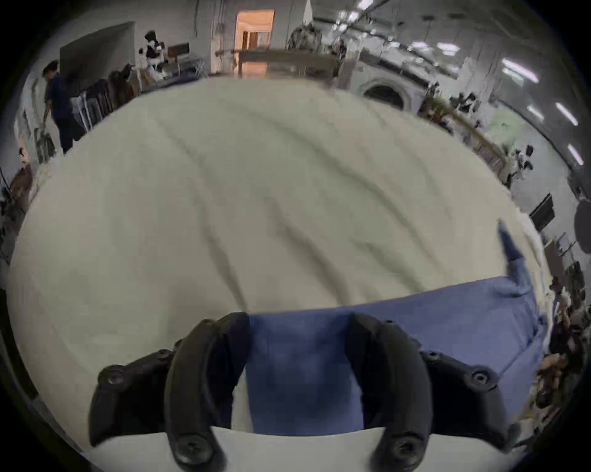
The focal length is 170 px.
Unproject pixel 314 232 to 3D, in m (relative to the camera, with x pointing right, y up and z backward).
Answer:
(0.015, 0.003, -0.141)

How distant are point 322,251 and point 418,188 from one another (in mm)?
196

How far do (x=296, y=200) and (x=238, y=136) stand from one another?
13.4 centimetres

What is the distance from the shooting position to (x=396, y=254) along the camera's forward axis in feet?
0.47

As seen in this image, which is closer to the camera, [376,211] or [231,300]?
[231,300]

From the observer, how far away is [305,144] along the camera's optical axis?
0.689 ft

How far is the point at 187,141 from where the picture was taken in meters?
0.18

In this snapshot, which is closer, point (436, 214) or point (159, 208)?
point (159, 208)

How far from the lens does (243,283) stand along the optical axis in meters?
0.11

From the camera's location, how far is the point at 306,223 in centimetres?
14.4

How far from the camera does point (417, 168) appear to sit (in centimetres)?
24.8

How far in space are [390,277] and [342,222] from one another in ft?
0.21

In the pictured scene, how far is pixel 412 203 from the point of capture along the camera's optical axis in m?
0.19

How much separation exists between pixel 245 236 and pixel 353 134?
257 millimetres

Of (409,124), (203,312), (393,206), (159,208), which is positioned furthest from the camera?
(409,124)

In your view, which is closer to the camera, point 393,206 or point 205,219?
point 205,219

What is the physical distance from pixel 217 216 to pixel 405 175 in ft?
0.84

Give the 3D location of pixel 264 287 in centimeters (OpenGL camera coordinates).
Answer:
(-2.1, -3.4, -11.4)

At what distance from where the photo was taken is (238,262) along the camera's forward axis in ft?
0.39

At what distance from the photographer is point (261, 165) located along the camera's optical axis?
174 millimetres

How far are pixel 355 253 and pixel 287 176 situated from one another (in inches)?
3.91

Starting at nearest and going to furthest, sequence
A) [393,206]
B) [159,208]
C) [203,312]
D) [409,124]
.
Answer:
[203,312], [159,208], [393,206], [409,124]

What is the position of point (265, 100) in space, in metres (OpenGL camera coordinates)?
(-0.065, 0.292, -0.297)
